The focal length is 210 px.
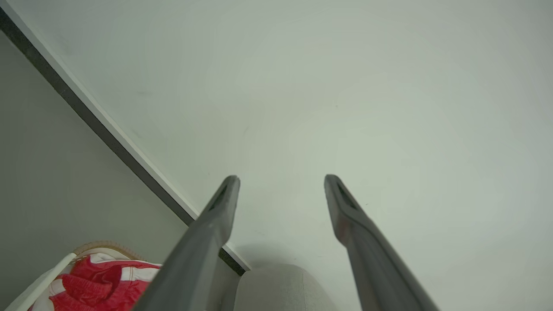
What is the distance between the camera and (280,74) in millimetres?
493

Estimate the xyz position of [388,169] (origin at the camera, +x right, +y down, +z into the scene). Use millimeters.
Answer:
(334, 13, 624)

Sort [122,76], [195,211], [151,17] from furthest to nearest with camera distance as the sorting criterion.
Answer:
[195,211]
[122,76]
[151,17]

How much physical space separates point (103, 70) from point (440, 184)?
98.8 centimetres

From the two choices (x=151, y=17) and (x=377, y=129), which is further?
(x=377, y=129)

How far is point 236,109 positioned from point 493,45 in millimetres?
617

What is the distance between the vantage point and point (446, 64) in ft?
1.565

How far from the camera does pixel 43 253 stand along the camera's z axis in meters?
0.369

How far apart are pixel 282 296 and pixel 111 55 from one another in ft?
2.470

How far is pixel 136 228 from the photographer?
0.566 meters

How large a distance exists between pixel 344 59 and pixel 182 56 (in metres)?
0.370

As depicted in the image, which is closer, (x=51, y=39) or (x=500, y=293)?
(x=51, y=39)

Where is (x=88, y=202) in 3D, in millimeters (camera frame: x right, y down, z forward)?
(-443, 90, 480)

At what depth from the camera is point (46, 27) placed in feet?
1.425

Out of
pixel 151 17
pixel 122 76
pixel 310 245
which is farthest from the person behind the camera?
pixel 310 245

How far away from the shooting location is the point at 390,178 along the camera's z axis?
0.642 m

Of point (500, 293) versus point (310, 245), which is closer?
point (310, 245)

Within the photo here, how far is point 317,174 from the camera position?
0.634m

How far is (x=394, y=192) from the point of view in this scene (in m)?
0.669

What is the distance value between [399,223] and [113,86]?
955mm

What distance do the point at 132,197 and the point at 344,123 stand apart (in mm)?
622

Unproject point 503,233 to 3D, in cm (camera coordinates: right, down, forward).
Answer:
(86.5, 26.3, 75.4)

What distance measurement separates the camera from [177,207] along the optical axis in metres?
0.695
